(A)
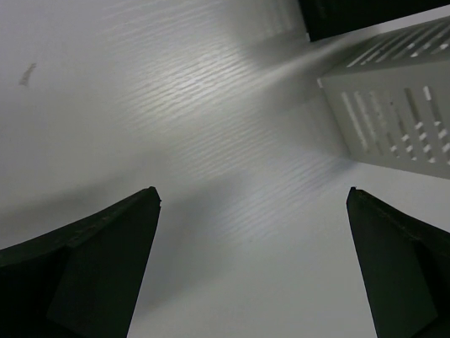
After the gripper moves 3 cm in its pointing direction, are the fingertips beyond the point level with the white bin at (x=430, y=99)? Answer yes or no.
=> no
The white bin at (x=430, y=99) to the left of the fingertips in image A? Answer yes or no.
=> no
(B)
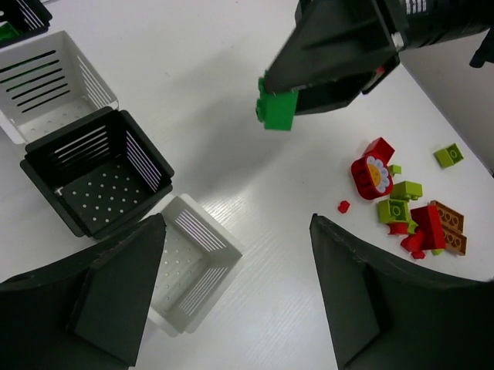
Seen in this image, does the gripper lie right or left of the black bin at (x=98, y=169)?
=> right
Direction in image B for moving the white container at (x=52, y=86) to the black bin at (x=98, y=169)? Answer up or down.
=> down
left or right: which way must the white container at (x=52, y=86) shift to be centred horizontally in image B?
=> right
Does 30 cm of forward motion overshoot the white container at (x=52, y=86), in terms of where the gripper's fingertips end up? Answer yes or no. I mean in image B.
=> yes
